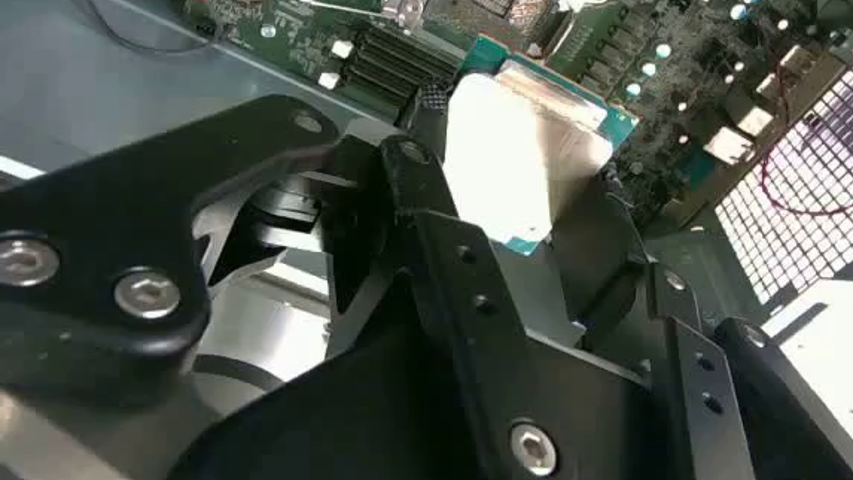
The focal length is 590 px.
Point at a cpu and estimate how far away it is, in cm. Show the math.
Position in the image: (529, 148)
Edges: (447, 115), (580, 186)
Apparent size = √((580 − 447)² + (186 − 115)²) = 151 px
True size ≈ 3.9 cm
Depth = focal length × true size ÷ apparent size = 590 × 3.9 ÷ 151 = 15.2 cm
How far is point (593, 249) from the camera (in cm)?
13.9
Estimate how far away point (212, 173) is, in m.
0.081
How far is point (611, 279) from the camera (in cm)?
12.8
